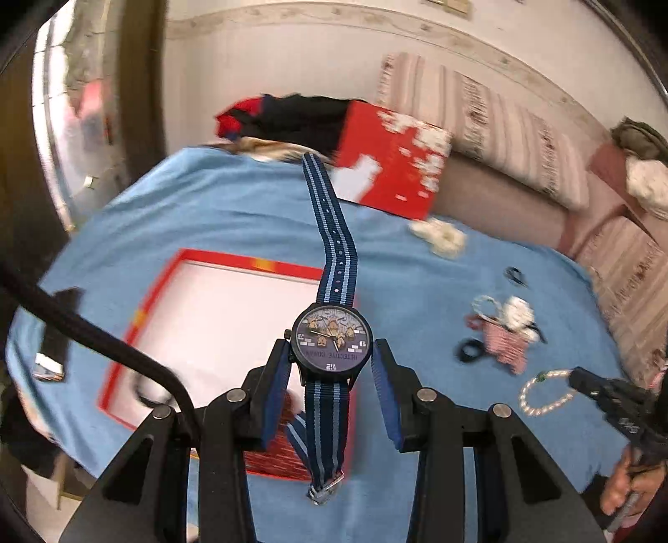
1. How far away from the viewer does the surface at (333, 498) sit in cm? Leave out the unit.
18.4
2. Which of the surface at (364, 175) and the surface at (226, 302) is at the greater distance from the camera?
surface at (364, 175)
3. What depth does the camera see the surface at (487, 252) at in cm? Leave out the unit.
55.3
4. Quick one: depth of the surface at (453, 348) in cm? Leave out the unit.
34.3
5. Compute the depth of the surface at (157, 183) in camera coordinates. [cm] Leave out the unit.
49.4
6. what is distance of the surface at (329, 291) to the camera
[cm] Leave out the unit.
14.0
